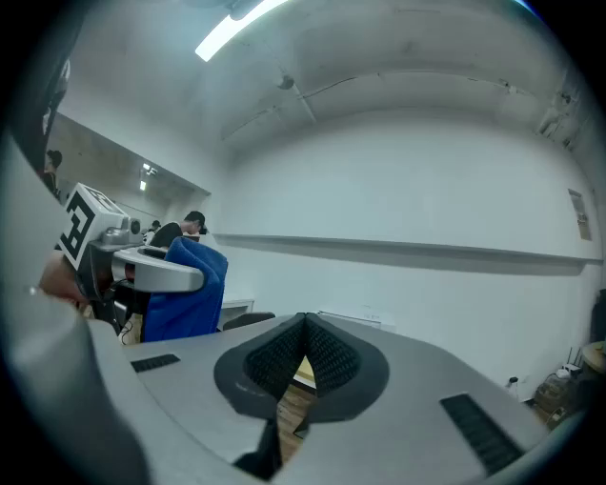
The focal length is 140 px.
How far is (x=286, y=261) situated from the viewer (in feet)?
5.020

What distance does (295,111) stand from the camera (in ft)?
5.306

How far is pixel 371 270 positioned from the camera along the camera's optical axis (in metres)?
1.116

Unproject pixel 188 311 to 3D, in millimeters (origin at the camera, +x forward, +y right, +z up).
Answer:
(127, -128, -77)

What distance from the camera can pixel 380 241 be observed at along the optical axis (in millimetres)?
1012

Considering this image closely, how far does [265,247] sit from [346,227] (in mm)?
1013

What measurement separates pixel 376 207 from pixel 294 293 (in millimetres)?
1085

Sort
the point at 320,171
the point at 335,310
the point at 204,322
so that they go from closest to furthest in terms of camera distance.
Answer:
the point at 204,322, the point at 335,310, the point at 320,171

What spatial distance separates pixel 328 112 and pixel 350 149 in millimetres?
816

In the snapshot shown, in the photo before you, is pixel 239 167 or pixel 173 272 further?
pixel 239 167

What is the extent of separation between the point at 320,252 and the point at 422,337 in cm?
113.4

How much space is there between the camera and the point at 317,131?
5.355ft

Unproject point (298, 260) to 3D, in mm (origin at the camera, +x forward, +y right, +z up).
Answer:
(1459, -44, -185)

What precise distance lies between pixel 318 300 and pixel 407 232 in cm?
92.7

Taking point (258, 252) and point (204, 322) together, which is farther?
point (258, 252)

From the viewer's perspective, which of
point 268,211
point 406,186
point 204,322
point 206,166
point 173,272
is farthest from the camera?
point 206,166

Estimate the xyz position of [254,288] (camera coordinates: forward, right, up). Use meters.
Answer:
(1.648, -0.579, -0.551)

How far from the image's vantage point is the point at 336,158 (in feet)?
4.480

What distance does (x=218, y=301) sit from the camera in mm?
152

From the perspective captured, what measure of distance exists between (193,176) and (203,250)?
2.646 m

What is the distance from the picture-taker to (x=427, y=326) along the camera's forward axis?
791 mm

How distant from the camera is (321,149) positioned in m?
1.505

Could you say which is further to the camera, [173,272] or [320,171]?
[320,171]
